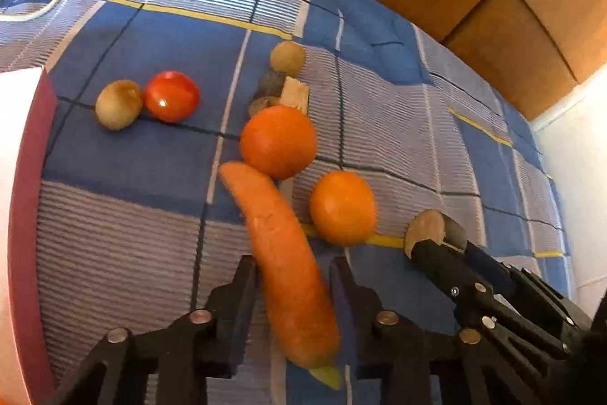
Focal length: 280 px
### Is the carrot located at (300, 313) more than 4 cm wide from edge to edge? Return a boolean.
false

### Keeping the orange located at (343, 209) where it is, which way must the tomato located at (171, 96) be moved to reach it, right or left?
right

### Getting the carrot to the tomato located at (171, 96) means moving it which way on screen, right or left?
left

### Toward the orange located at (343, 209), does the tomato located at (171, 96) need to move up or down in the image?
down

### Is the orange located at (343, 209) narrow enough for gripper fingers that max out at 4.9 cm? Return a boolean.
true

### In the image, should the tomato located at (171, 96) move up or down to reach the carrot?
down

